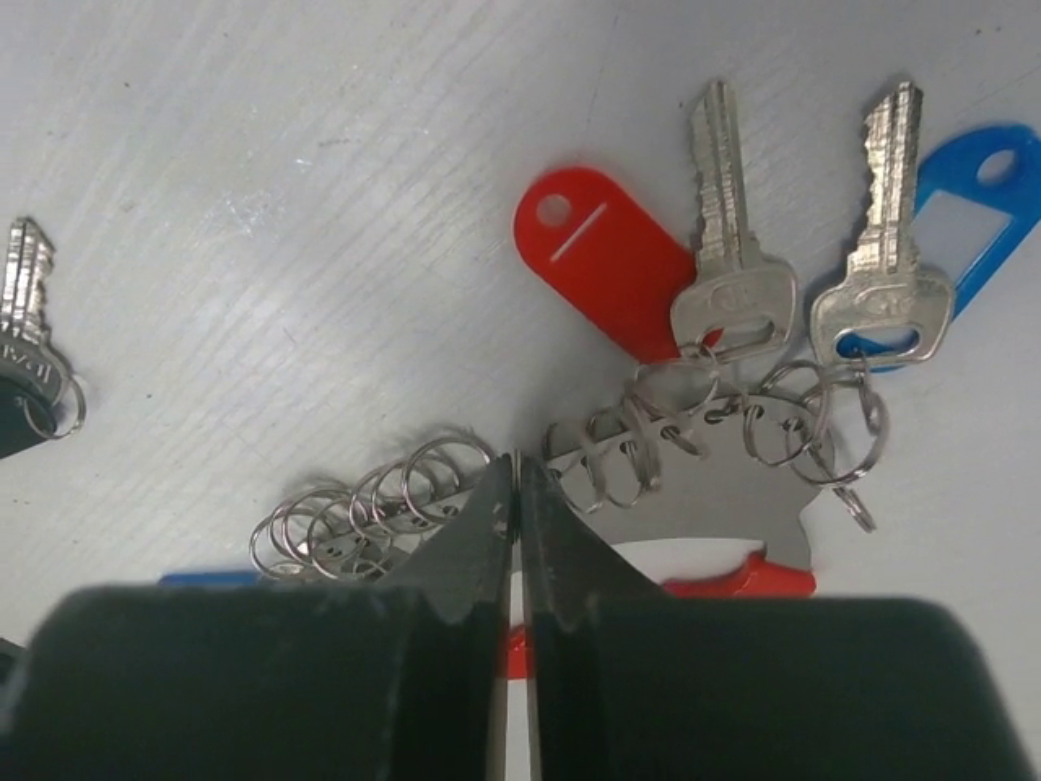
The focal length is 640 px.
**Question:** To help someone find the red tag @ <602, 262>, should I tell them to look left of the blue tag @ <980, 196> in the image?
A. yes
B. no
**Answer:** A.

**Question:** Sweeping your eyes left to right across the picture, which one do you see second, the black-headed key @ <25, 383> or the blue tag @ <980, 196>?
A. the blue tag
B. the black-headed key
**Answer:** A.

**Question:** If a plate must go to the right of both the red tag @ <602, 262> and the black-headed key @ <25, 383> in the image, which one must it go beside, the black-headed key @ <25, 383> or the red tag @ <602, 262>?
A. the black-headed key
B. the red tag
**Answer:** B.

